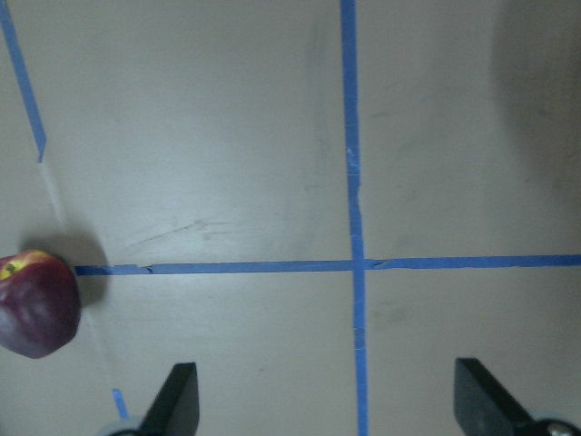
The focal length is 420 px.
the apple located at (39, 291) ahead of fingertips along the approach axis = 0.162 m.
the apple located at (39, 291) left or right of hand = Left.
